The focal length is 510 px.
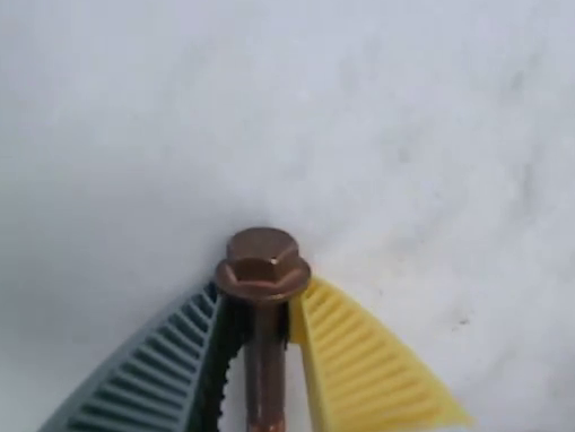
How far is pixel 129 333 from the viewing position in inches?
5.11

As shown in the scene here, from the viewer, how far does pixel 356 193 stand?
0.379 ft

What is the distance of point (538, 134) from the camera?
109mm

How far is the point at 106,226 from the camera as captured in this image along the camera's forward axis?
12.1 centimetres

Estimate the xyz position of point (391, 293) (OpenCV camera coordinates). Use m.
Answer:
(0.025, 0.019, 0.123)

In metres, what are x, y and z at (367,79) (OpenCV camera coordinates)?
(0.017, -0.029, 0.108)

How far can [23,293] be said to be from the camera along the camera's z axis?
0.419ft

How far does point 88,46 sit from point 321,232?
65 millimetres

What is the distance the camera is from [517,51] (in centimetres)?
10.4

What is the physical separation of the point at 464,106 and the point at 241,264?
0.058m

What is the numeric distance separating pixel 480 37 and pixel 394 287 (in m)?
0.059

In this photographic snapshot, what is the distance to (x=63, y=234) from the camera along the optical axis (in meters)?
0.122

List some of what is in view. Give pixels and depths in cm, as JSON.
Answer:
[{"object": "copper bolt", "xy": [258, 318], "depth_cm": 11.1}]

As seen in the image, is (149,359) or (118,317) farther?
(118,317)

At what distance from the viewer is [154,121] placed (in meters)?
0.113

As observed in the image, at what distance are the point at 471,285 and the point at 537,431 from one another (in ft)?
0.151
